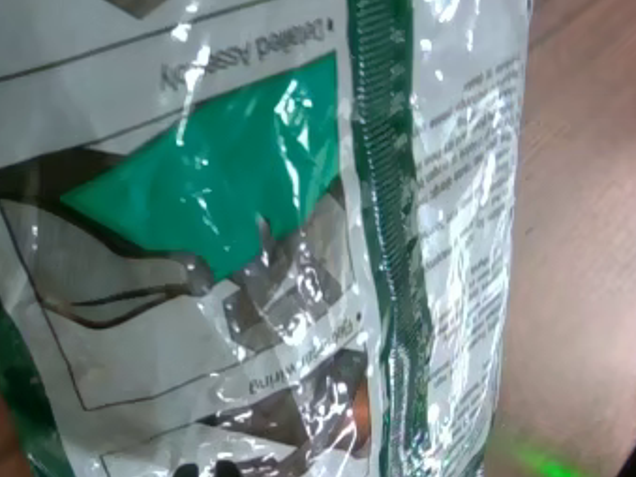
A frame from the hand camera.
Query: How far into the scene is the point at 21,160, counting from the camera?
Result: 64 millimetres.
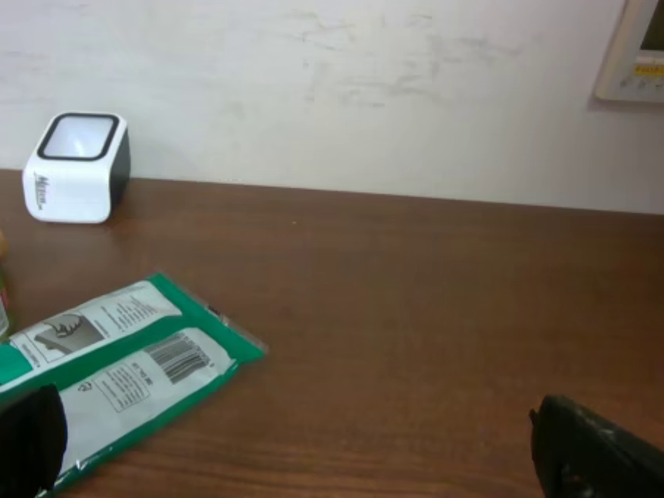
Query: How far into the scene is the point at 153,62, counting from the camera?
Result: 542 millimetres.
